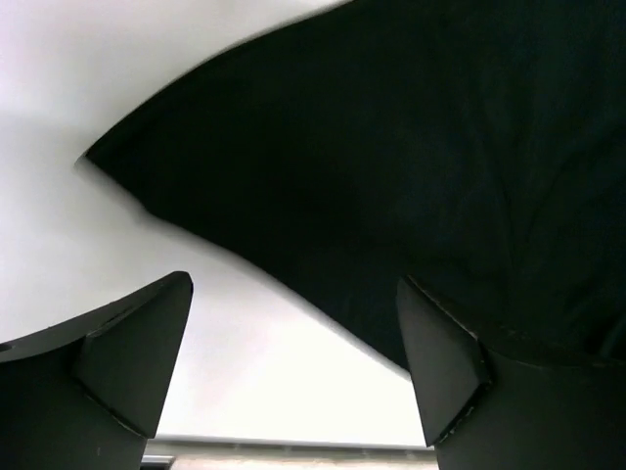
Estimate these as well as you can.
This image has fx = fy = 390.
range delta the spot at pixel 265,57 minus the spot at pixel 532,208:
-0.063m.
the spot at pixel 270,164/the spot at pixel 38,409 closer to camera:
The spot at pixel 38,409.
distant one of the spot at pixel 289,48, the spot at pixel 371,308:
The spot at pixel 371,308.
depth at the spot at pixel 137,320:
0.104m.
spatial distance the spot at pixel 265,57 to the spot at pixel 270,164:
0.044m.
